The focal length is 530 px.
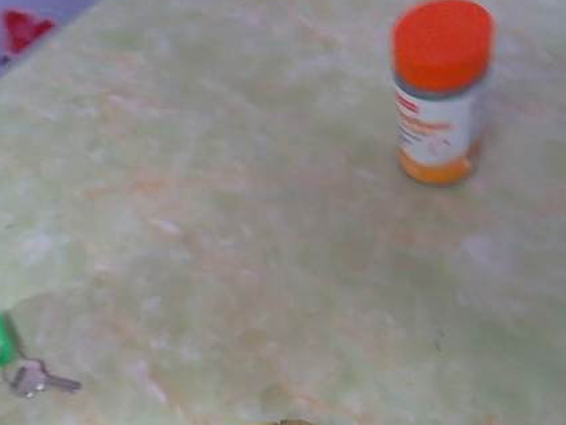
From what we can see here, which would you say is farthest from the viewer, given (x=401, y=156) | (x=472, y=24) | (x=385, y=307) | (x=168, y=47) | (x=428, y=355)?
(x=168, y=47)

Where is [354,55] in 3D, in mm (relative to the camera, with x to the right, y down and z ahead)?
(59, -129, 441)

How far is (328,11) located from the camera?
0.478 meters

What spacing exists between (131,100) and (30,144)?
0.334 ft

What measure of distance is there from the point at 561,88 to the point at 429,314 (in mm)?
195

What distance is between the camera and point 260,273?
352mm

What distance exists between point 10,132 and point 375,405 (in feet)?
1.359

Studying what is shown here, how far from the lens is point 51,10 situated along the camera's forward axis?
0.636 m

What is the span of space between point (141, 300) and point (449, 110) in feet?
0.767

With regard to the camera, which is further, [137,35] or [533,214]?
[137,35]

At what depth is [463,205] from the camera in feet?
1.135

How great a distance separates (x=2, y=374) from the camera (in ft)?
1.162

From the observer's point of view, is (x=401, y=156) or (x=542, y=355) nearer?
(x=542, y=355)

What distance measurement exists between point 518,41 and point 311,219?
215 mm

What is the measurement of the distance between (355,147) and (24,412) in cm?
29.4

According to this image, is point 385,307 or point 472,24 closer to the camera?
point 472,24

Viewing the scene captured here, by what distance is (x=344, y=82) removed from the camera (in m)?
0.427

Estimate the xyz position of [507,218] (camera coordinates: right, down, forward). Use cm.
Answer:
(14.2, 0.4, 33.4)

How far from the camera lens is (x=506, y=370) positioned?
28.6 cm

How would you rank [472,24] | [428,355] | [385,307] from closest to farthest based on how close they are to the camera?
[472,24], [428,355], [385,307]

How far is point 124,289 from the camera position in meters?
0.369

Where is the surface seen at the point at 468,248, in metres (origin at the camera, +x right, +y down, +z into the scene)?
(0.116, 0.022, 0.329)

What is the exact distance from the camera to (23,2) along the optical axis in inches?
23.98
